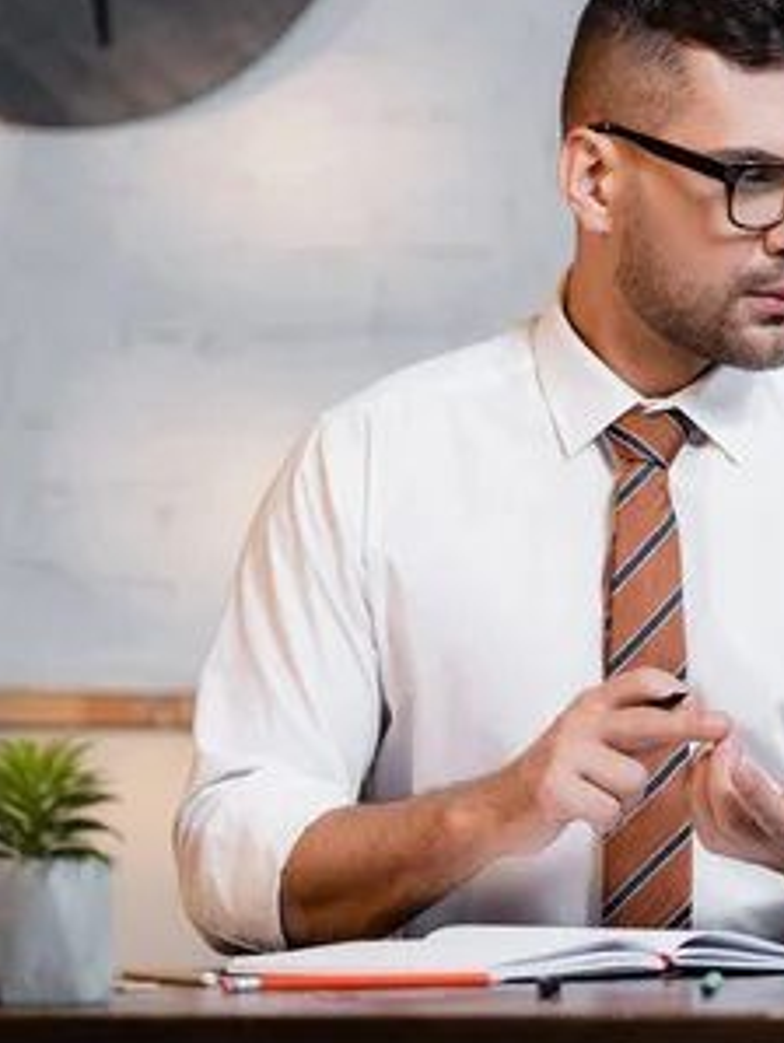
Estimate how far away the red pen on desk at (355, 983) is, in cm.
213.7
